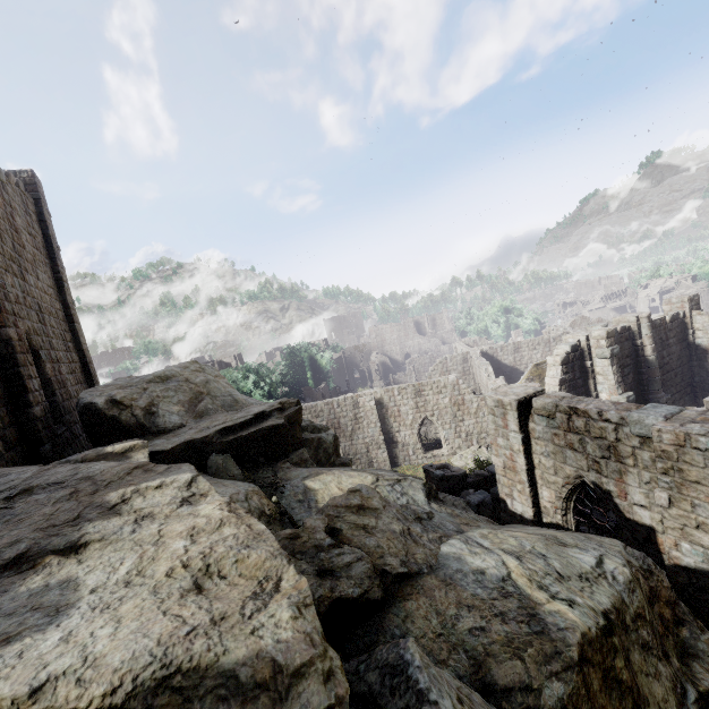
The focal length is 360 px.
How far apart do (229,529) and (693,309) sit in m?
29.2

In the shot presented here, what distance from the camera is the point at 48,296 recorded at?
48.3ft

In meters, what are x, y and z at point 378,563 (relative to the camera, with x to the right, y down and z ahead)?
(0.34, 2.95, 5.10)

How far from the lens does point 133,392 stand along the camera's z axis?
1098cm

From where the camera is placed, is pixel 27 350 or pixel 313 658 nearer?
pixel 313 658

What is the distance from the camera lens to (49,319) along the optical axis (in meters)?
13.9

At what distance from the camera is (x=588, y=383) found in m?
19.0

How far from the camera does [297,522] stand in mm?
7369

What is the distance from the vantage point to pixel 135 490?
14.9 feet

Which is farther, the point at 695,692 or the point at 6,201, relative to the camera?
the point at 6,201

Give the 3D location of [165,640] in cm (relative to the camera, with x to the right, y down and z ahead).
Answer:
(-115, 174, 219)

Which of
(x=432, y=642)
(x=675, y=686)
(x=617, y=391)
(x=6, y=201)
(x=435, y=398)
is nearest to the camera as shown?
(x=432, y=642)

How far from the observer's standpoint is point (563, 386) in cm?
1841

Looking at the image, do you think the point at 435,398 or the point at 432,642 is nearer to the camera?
the point at 432,642

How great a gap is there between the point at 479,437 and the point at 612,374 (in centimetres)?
1180

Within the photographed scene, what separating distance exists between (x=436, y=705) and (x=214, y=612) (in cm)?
174

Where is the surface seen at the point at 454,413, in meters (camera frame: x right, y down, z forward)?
(7.77, 4.67, 28.15)

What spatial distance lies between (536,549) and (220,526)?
447cm

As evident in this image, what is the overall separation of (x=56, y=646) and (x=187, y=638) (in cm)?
91

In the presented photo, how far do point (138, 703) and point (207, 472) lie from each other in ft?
25.2

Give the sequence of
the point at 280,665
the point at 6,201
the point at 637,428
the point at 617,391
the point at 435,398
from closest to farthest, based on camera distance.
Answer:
the point at 280,665
the point at 637,428
the point at 6,201
the point at 617,391
the point at 435,398

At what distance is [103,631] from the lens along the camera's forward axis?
2371 millimetres

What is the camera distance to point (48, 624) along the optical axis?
256 centimetres
